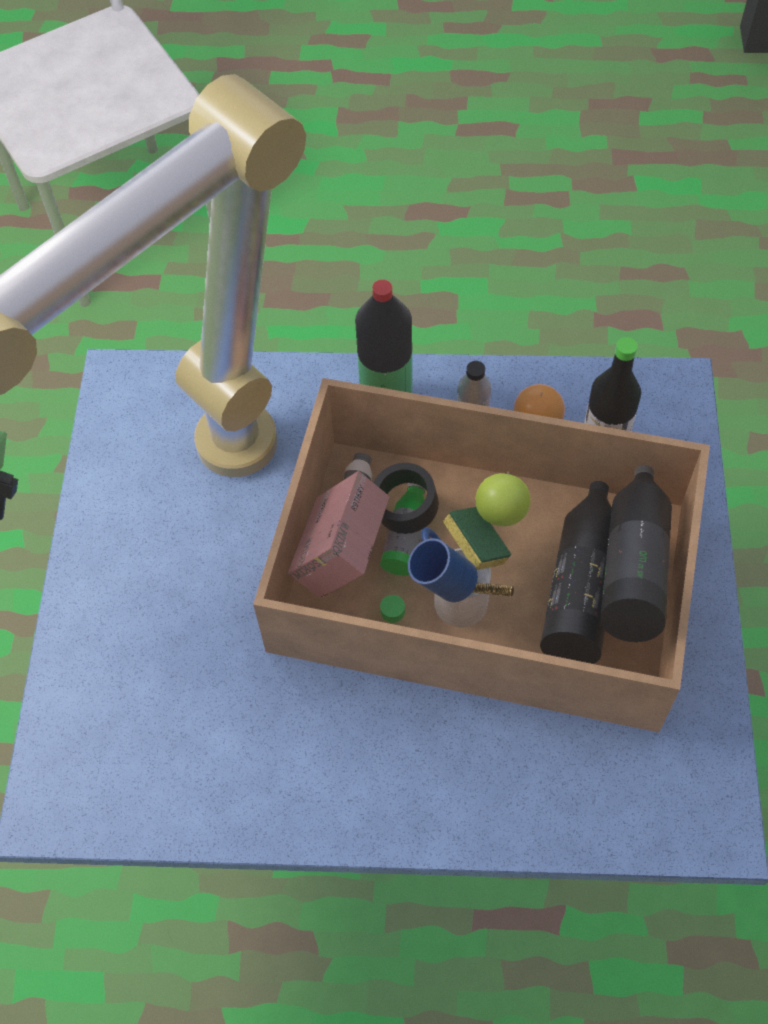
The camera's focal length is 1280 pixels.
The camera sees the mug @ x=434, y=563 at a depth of 6.1 ft.
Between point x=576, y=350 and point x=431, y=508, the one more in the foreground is point x=431, y=508.
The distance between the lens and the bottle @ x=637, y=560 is 5.8 ft.
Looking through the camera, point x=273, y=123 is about 5.2 ft away.
